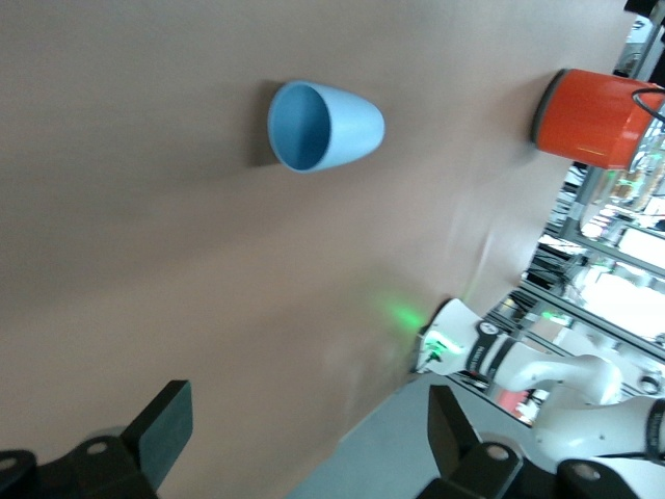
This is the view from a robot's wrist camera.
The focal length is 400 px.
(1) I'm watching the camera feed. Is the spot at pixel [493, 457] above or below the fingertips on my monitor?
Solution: Below
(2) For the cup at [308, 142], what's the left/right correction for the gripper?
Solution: Left: 1.7 centimetres
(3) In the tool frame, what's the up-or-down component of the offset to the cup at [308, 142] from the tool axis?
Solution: Up: 15.0 centimetres
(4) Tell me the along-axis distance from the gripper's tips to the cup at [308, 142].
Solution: Roughly 24.3 centimetres
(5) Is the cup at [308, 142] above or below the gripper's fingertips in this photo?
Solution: Above
